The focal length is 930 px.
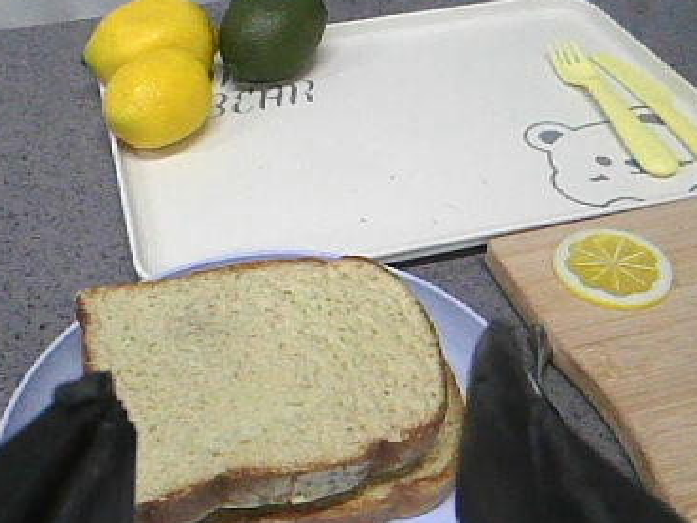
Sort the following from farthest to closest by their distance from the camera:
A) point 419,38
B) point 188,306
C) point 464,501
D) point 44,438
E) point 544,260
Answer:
point 419,38 > point 544,260 > point 188,306 > point 464,501 > point 44,438

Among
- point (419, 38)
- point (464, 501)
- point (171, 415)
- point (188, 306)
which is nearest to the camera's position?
point (464, 501)

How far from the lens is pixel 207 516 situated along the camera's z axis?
13.81 inches

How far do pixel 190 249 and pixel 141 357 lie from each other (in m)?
0.15

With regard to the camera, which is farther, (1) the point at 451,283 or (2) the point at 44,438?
(1) the point at 451,283

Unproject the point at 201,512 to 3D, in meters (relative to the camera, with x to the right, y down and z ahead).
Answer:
(-0.053, 0.090, 0.337)

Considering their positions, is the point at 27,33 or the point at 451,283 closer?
the point at 451,283

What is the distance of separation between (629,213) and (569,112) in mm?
127

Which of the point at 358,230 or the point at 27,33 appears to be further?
the point at 27,33

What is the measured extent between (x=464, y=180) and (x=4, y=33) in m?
0.39

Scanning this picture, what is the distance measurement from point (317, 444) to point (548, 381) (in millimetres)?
138

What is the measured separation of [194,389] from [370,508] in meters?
0.08

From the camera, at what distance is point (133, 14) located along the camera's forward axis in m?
0.60

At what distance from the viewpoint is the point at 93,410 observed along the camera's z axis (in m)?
0.10

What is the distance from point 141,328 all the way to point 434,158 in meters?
0.26

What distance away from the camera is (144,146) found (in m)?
0.57

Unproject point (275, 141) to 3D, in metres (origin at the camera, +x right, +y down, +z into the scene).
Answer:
(-0.047, -0.077, 0.590)

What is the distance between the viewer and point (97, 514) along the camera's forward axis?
10.1 centimetres

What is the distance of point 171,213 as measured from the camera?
1.749ft

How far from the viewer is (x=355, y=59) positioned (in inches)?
26.47

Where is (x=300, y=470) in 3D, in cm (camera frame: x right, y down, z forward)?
(-1.7, 7.5, 33.6)

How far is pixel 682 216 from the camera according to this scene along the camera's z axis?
0.51 meters

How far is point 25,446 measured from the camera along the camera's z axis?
9.5cm
